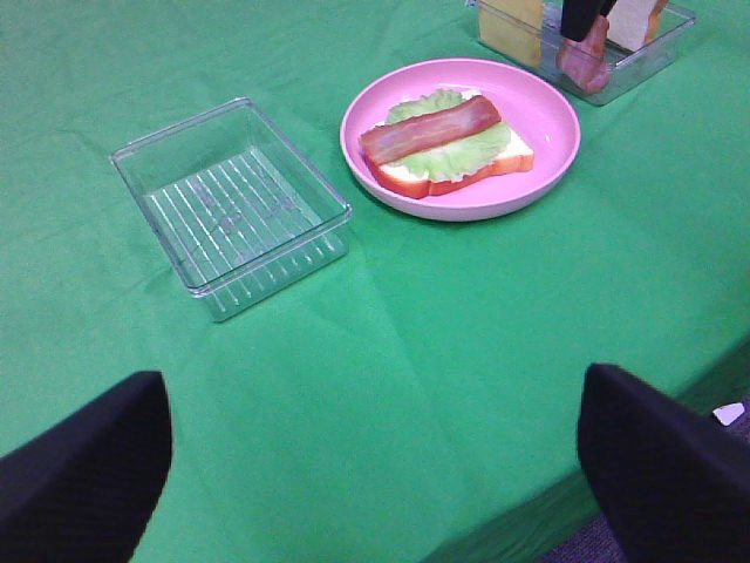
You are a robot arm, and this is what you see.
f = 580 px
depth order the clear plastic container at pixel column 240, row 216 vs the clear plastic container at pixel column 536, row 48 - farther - the clear plastic container at pixel column 536, row 48
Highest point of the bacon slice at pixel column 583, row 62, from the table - 0.081m
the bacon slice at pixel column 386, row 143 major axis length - 0.127m
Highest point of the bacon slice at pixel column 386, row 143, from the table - 0.037m
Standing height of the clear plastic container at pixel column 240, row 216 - 0.051m
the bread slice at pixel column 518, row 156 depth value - 0.503m
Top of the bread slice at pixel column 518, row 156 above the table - 0.023m
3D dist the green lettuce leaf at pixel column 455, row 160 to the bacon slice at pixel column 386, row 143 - 0.063m
